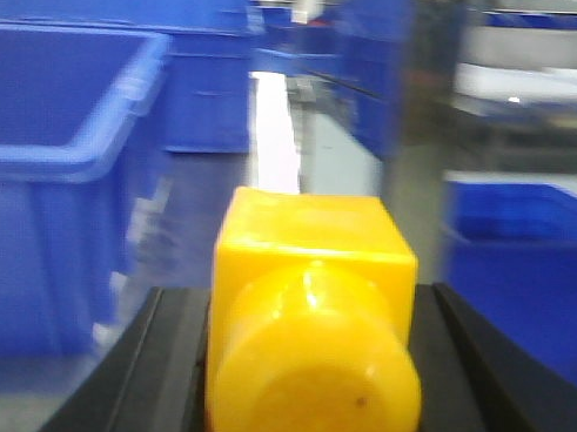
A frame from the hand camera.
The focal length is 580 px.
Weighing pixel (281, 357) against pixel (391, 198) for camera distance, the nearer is pixel (281, 357).
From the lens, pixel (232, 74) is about 72.4 cm away.
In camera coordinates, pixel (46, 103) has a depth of 66.1 cm.
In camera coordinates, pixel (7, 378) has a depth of 39.0 cm.
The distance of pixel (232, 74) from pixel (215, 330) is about 66.8 cm.
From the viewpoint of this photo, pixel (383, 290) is 9.1 cm away.
